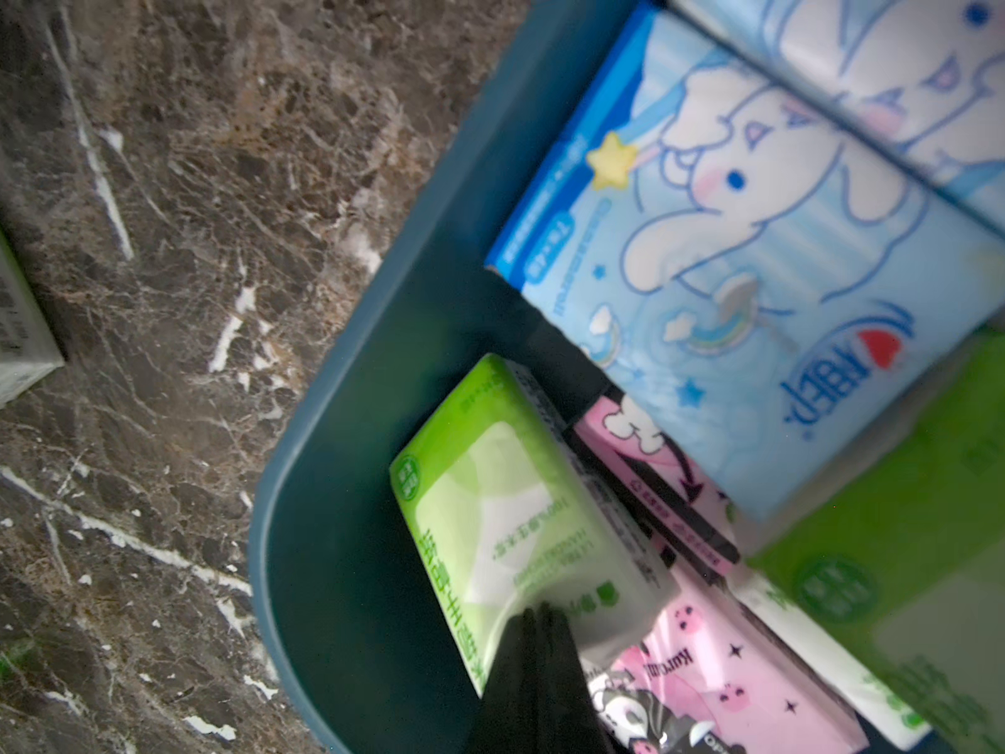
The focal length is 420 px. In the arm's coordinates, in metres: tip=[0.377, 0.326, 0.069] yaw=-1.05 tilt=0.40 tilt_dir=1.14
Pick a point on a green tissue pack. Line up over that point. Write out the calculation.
Green tissue pack: at (525, 532)
Where the gripper would land: (568, 520)
Error right in the image ≈ -0.003 m
Error up in the image ≈ 0.018 m (as if seen from straight overhead; perspective puts the point's pixel below the landing spot)
Image right, in the arm's axes = (cos(yaw), sin(yaw)) = (cos(-1.05), sin(-1.05)) = (0.498, -0.867)
Image up, in the arm's axes = (-sin(yaw), cos(yaw)) = (0.867, 0.498)
Move = error right × image right + error up × image up = -0.003 × (0.498, -0.867) + 0.018 × (0.867, 0.498) = (0.014, 0.012) m
New position = tip + move = (0.377, 0.326) + (0.014, 0.012) = (0.391, 0.338) m
Length of the move = √(0.014² + 0.012²) = 0.018 m
Lined up already (within 0.02 m)? 0.018 < 0.02, so yes
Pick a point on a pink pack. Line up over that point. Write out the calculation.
Pink pack: at (705, 689)
Where the gripper would land: (568, 520)
Error right in the image ≈ 0.040 m
Error up in the image ≈ -0.019 m
Image right, in the arm's axes = (cos(yaw), sin(yaw)) = (cos(-1.05), sin(-1.05)) = (0.498, -0.867)
Image up, in the arm's axes = (-sin(yaw), cos(yaw)) = (0.867, 0.498)
Move = error right × image right + error up × image up = 0.040 × (0.498, -0.867) + (-0.019) × (0.867, 0.498) = (0.003, -0.044) m
New position = tip + move = (0.377, 0.326) + (0.003, -0.044) = (0.380, 0.282) m
Length of the move = √(0.003² + (-0.044)²) = 0.044 m
Lined up already (within 0.02 m)? 0.044 ≥ 0.02, so no
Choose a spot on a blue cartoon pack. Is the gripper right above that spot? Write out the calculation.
Blue cartoon pack: at (759, 276)
Where the gripper would land: (568, 520)
Error right in the image ≈ 0.040 m
Error up in the image ≈ 0.070 m
Image right, in the arm's axes = (cos(yaw), sin(yaw)) = (cos(-1.05), sin(-1.05)) = (0.498, -0.867)
Image up, in the arm's axes = (-sin(yaw), cos(yaw)) = (0.867, 0.498)
Move = error right × image right + error up × image up = 0.040 × (0.498, -0.867) + 0.070 × (0.867, 0.498) = (0.081, 0.000) m
New position = tip + move = (0.377, 0.326) + (0.081, 0.000) = (0.458, 0.326) m
Length of the move = √(0.081² + 0.000²) = 0.081 m
Lined up (within 0.02 m)? 0.081 ≥ 0.02, so no
